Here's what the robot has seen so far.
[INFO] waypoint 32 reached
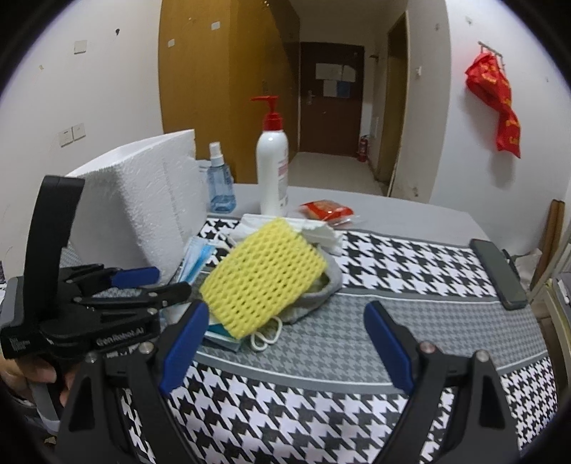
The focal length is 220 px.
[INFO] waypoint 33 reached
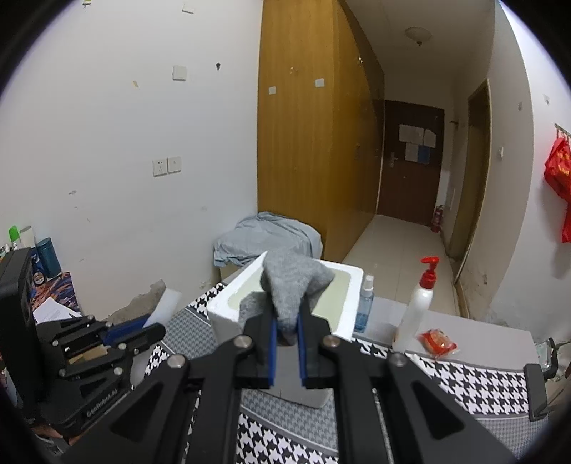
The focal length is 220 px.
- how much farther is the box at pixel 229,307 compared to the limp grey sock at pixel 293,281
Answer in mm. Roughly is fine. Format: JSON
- {"estimate_mm": 150}
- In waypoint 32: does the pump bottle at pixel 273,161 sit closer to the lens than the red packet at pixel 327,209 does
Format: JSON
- {"estimate": true}
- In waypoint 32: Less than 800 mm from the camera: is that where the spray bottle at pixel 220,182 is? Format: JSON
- {"estimate": true}
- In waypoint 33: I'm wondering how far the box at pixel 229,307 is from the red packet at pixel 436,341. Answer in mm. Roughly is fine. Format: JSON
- {"estimate_mm": 400}
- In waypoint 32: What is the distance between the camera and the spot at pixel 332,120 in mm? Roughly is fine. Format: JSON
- {"estimate_mm": 3166}
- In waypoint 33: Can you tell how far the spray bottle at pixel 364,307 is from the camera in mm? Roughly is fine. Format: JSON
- {"estimate_mm": 390}
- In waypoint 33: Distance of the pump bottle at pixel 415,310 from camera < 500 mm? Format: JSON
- {"estimate": true}
